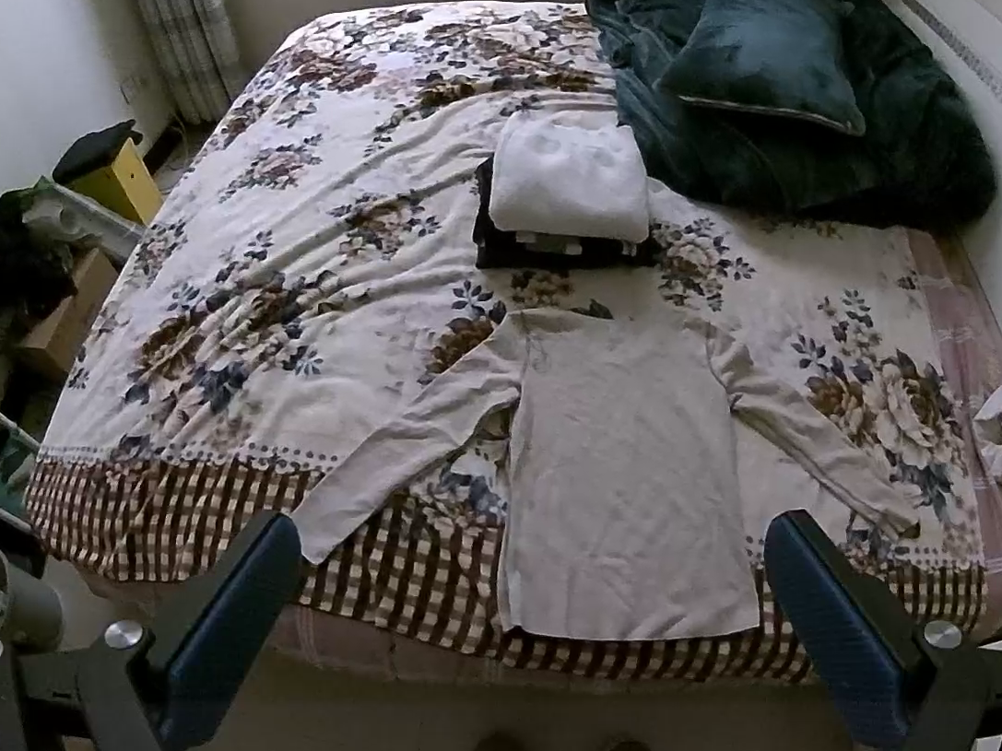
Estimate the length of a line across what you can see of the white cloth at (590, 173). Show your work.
Real size ~ 23.6 cm
Edge pixels: (493, 165), (646, 179)
Apparent size = sqrt((646 - 493)**2 + (179 - 165)**2) = 154 px
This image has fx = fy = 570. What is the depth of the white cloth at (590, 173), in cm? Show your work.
Depth = focal length * real size / apparent size = 570 * 23.6 / 154 = 87.4 cm
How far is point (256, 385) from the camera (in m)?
0.763
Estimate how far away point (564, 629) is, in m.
0.581
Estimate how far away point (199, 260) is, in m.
0.913
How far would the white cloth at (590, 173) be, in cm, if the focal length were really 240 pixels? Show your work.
Depth = focal length * real size / apparent size = 240 * 23.6 / 154 = 36.8 cm
